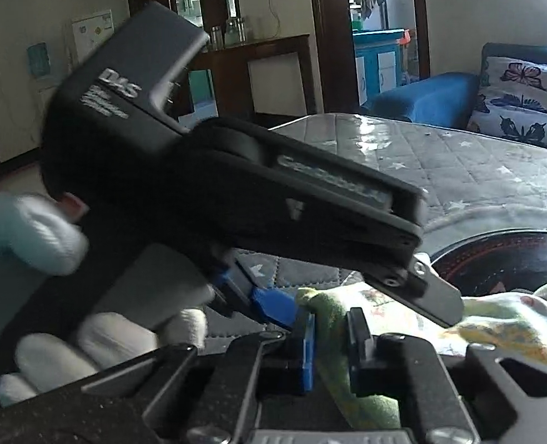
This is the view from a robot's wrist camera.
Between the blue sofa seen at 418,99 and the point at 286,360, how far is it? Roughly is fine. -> 154 cm
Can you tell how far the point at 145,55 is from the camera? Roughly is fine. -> 14 cm
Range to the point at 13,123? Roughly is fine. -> 392 cm
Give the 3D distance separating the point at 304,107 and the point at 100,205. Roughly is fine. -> 301 cm
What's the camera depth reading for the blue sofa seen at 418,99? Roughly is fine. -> 145 cm
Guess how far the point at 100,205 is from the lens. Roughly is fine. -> 14 cm
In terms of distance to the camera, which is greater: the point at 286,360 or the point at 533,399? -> The point at 286,360
